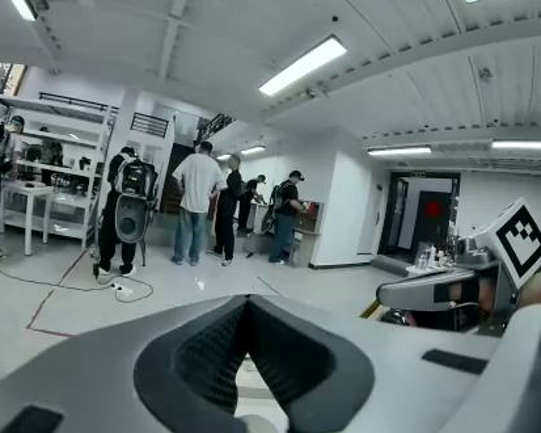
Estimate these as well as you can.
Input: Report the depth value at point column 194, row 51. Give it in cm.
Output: Maybe 197.1 centimetres.
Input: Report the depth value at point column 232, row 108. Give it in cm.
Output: Maybe 331.9 centimetres.
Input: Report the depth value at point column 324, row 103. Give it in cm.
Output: Maybe 289.1 centimetres.
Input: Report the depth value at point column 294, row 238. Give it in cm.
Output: Maybe 385.5 centimetres.
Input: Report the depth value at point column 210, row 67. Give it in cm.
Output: Maybe 231.9 centimetres.
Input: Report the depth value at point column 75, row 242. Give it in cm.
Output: Maybe 202.8 centimetres.
